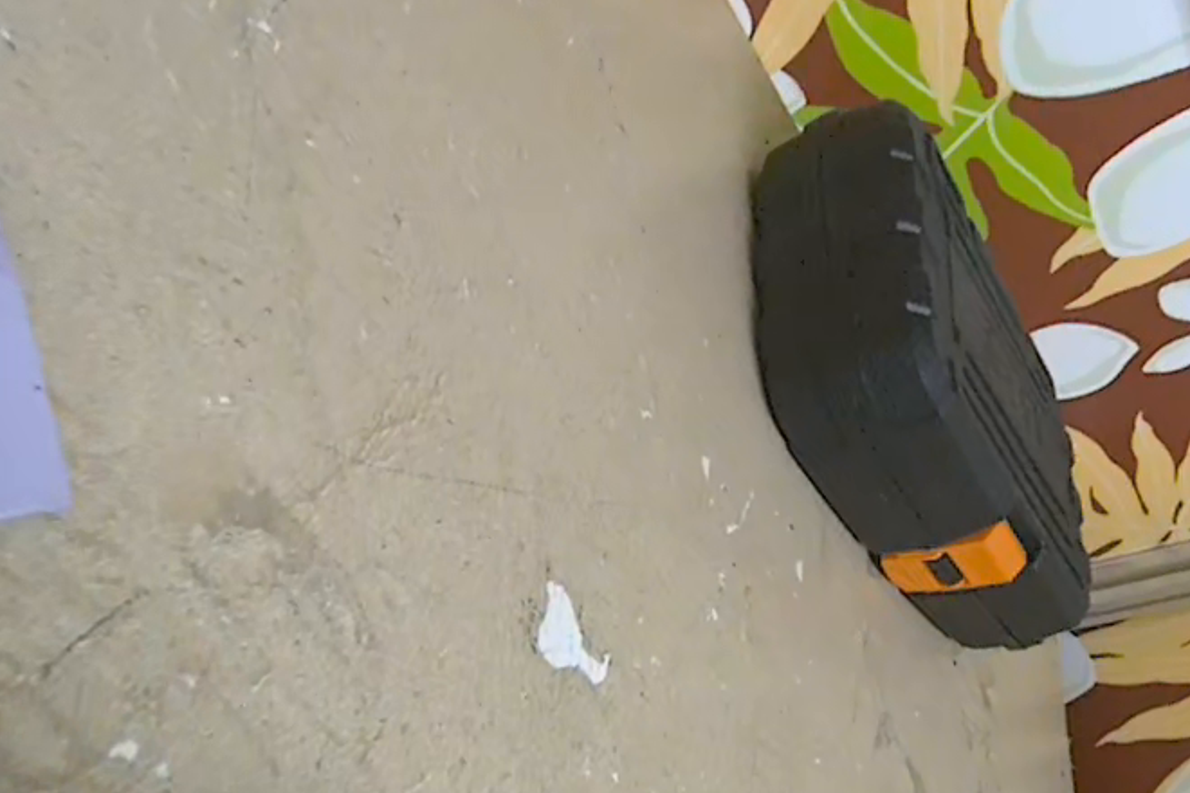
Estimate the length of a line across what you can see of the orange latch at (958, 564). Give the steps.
Actual span: about 5.5 cm
Opposite edges: (893, 583), (1022, 547)
Apparent span = sqrt((1022 - 893)^2 + (583 - 547)^2) = 134 px
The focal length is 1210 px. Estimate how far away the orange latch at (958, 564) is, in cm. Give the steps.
Depth = focal length * actual span / apparent span = 1210 * 5.5 / 134 = 49.7 cm
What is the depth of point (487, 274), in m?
0.30
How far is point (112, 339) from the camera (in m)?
0.20
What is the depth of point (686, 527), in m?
0.37
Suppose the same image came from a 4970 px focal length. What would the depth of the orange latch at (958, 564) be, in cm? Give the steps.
Depth = focal length * actual span / apparent span = 4970 * 5.5 / 134 = 204.0 cm
